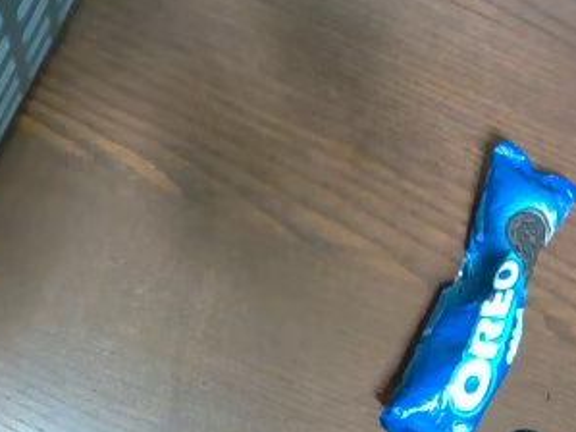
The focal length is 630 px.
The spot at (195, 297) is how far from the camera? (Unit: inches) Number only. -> 14.4
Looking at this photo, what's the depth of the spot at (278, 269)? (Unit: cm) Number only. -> 38.3
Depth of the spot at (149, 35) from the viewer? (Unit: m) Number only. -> 0.390
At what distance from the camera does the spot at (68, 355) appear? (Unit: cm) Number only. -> 34.2
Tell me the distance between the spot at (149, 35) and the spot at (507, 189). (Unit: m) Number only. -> 0.237
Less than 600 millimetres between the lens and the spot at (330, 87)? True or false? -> True.
